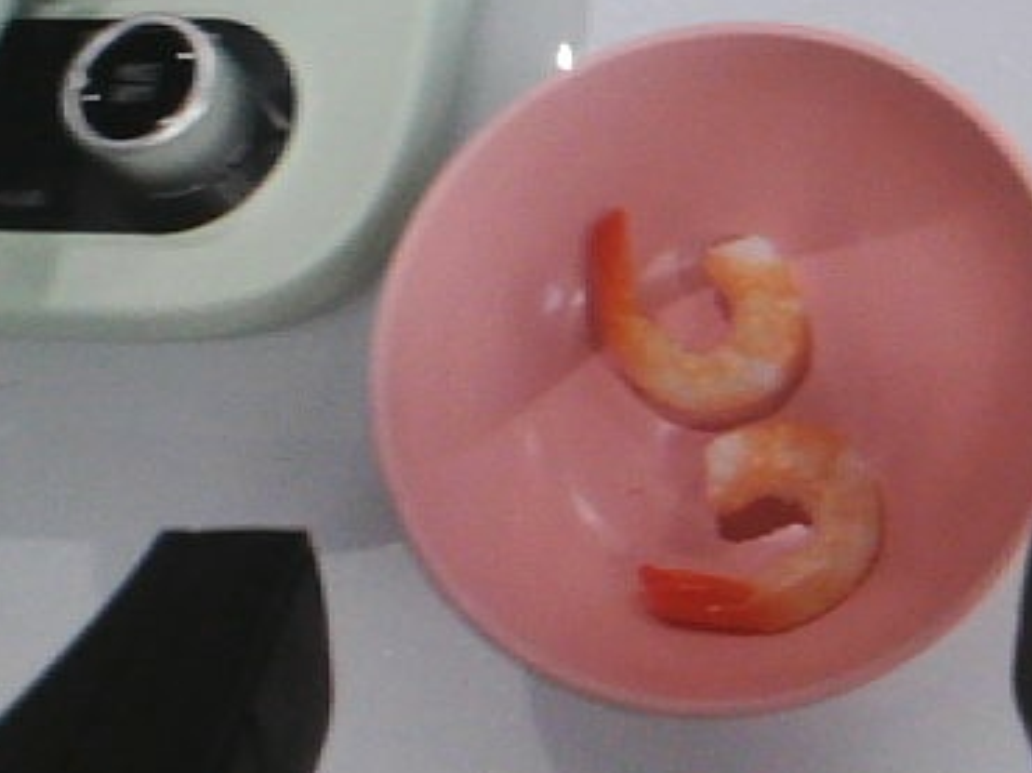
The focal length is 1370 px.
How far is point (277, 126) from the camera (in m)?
0.29
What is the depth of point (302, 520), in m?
0.32
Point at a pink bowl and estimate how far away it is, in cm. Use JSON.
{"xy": [539, 481], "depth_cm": 29.1}
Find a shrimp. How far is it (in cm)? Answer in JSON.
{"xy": [804, 467], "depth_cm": 28.6}
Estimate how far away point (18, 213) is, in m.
0.29
